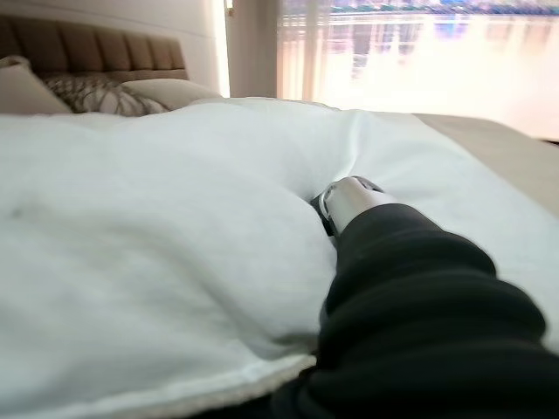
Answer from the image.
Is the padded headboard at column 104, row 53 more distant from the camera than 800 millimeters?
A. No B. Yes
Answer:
B. Yes
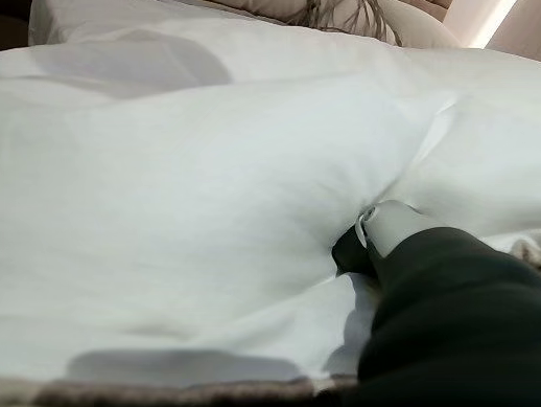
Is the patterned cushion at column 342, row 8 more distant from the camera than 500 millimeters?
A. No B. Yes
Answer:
B. Yes
